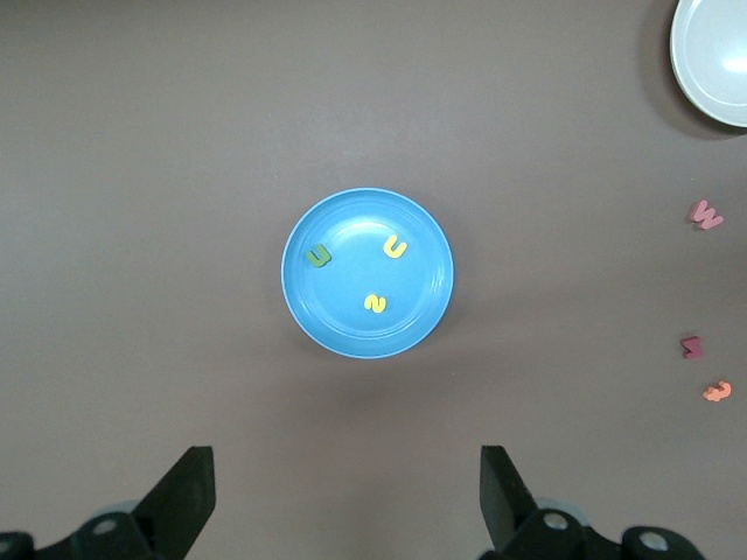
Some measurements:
<question>Is the gripper going to be short of the blue plate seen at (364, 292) even after moving 70 cm in the direction it points? (Y/N)</question>
<answer>N</answer>
<question>Verify: TCP axis passes within 1.1 cm of the blue plate. (Y/N)</question>
<answer>N</answer>
